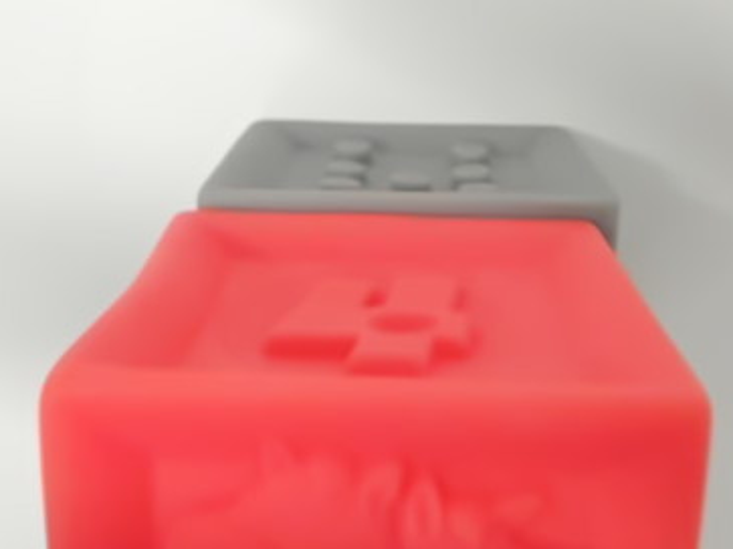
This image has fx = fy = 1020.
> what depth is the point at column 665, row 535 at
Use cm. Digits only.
8.4
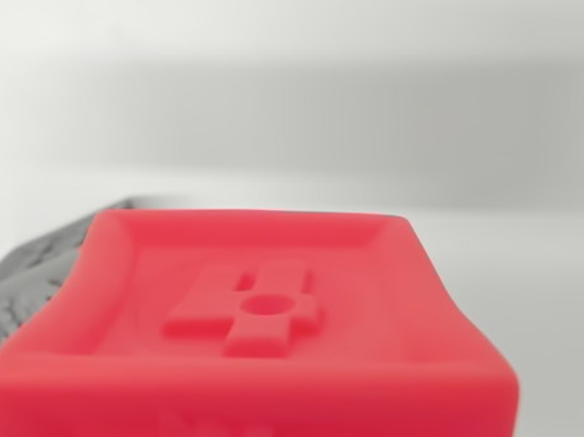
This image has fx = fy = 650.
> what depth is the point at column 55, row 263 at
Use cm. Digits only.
21.9
